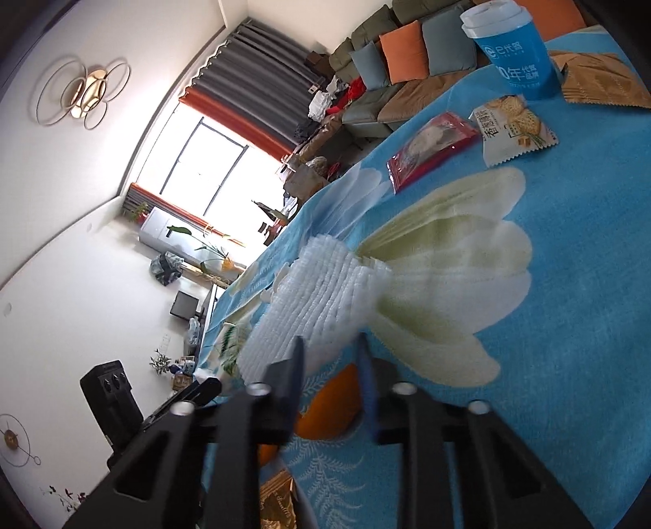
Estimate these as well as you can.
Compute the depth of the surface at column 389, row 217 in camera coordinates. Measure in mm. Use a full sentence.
Looking through the camera, the surface at column 389, row 217 is about 175 mm away.
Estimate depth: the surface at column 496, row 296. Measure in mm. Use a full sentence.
The surface at column 496, row 296 has a depth from the camera of 91 mm.
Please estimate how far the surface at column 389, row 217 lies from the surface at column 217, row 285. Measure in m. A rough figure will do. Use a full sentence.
The surface at column 217, row 285 lies at a distance from the surface at column 389, row 217 of about 3.34 m.
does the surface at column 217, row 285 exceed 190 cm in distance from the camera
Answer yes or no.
Yes
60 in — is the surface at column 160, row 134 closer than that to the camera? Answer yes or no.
No
